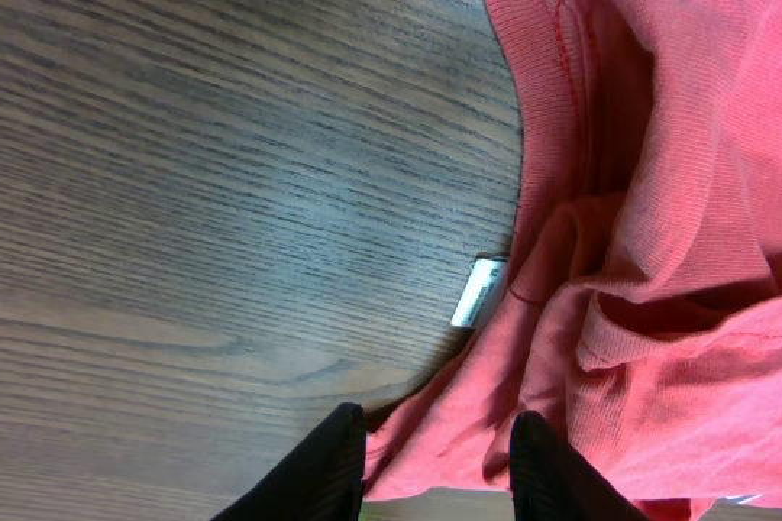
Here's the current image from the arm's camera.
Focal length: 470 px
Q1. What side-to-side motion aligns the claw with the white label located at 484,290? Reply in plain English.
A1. My estimate is 0.6 inches to the right.

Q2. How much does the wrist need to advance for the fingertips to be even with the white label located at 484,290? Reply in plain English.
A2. Close to 2.7 inches.

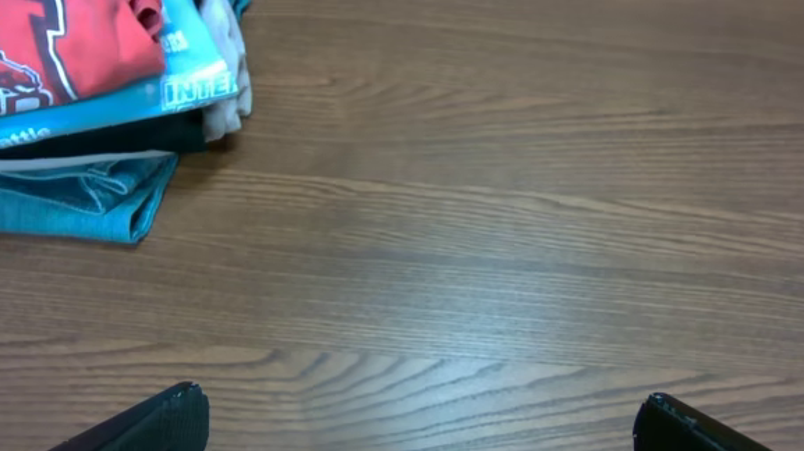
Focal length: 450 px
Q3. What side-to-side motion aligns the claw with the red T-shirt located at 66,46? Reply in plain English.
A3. My estimate is 8.0 inches to the left.

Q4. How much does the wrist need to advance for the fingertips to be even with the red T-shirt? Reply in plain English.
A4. Close to 8.1 inches.

